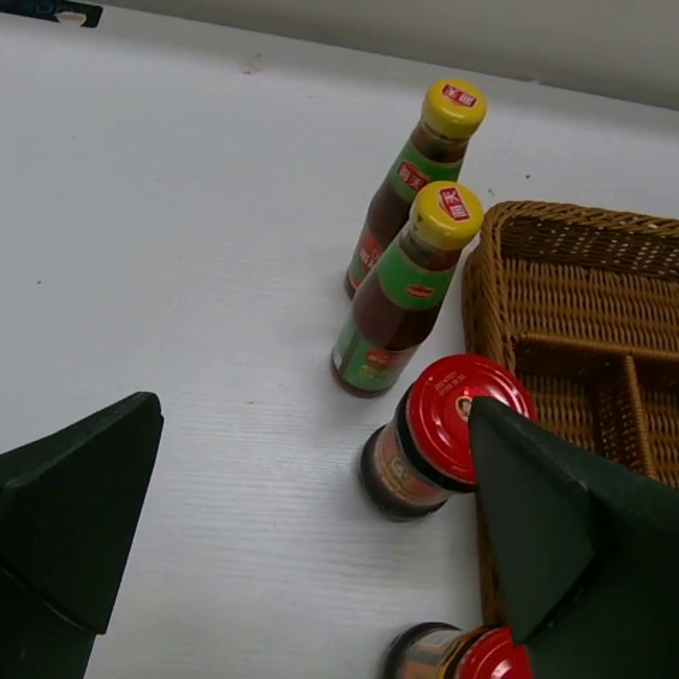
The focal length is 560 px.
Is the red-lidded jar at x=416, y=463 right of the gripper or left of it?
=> right
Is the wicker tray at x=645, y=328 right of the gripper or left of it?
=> right
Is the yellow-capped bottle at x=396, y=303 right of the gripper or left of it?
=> right
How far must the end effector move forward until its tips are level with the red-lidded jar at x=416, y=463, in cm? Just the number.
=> 5.0
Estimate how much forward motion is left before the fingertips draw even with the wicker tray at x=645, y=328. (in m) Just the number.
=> 0.232
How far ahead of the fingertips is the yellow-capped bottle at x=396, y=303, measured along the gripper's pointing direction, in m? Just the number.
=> 0.129
